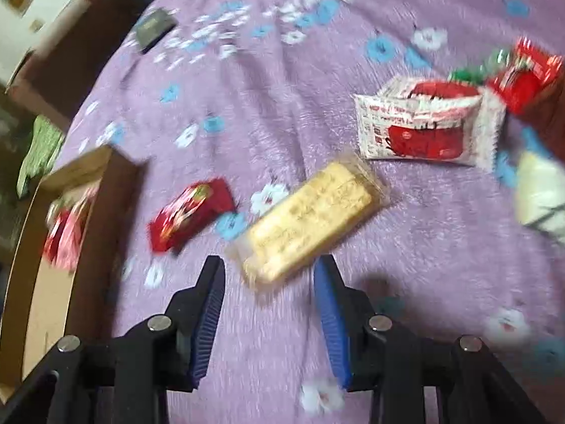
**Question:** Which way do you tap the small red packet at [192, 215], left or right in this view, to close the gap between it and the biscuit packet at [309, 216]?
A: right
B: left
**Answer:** A: right

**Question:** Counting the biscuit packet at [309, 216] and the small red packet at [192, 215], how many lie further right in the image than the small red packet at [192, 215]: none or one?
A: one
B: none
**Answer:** A: one

